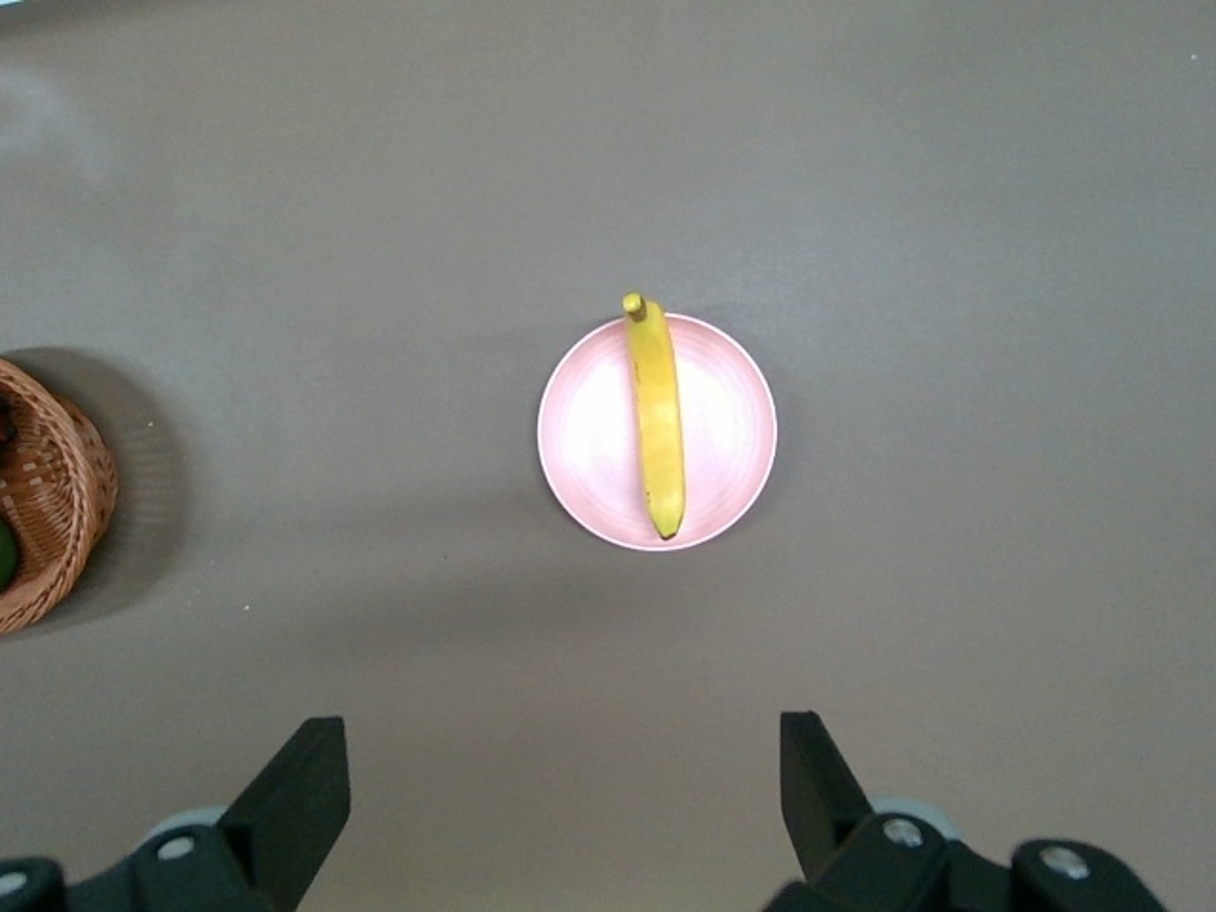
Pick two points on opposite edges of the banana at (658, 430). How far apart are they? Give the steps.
Actual size: about 18.7 cm
Endpoints: (645, 297), (670, 537)
Size in pixels = sqrt((670 - 645)^2 + (537 - 297)^2) = 241 px
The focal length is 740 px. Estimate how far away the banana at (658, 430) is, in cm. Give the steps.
Depth = focal length * actual size / size in pixels = 740 * 18.7 / 241 = 57.4 cm
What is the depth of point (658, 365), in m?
0.56
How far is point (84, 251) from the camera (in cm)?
63.8
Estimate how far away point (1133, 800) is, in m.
0.63
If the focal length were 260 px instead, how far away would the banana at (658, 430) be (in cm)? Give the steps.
Depth = focal length * actual size / size in pixels = 260 * 18.7 / 241 = 20.2 cm
